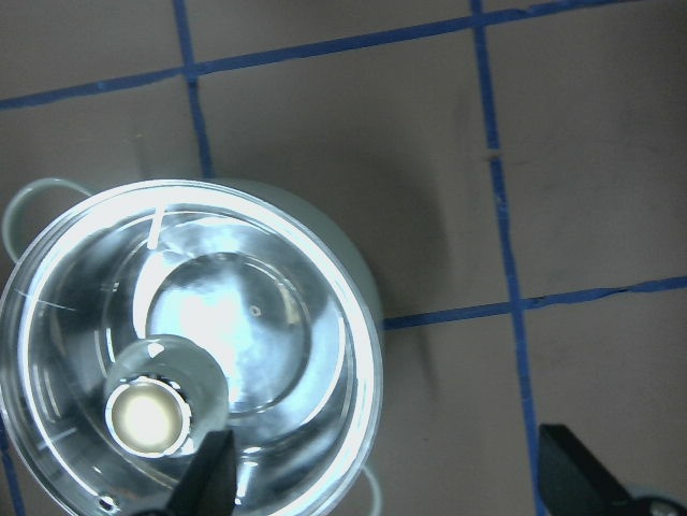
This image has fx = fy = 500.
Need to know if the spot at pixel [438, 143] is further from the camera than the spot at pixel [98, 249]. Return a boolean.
true
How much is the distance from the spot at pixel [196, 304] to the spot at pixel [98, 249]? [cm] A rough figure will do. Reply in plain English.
The estimated distance from the spot at pixel [98, 249] to the spot at pixel [196, 304] is 9 cm.
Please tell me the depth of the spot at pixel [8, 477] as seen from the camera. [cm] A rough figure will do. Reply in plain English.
The camera is separated from the spot at pixel [8, 477] by 47 cm.
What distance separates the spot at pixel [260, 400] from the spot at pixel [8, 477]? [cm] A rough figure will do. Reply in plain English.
The spot at pixel [260, 400] and the spot at pixel [8, 477] are 28 cm apart.
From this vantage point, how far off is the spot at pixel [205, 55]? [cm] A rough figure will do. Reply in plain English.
From the viewpoint of this photo, the spot at pixel [205, 55] is 42 cm away.
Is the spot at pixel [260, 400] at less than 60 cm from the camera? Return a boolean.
true
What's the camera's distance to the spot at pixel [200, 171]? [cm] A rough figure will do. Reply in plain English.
The photo places the spot at pixel [200, 171] at a depth of 43 cm.
